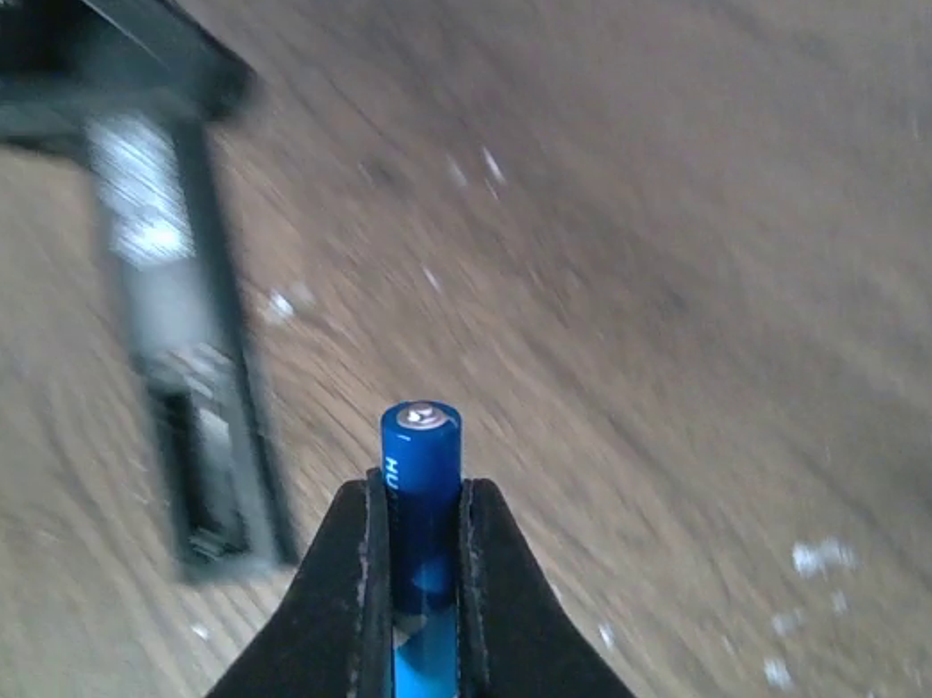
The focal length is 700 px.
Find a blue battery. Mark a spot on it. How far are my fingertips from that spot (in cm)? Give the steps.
Where the fingertips would meet: at (450, 522), depth ≈ 9.5 cm
Blue battery: at (420, 432), depth ≈ 8.5 cm
Ahead = object depth - fingertip depth = 8.5 - 9.5 = -1.0 cm
Right of the fingertips ≈ -0.4 cm
Down from the fingertips ≈ -1.5 cm
Straight-line distance = √(ahead² + right² + down²) = √((-1.0)² + (-0.4)² + (-1.5)²) = 1.8 cm
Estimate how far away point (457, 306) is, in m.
0.354
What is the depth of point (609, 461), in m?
0.306
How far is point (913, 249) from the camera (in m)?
0.303
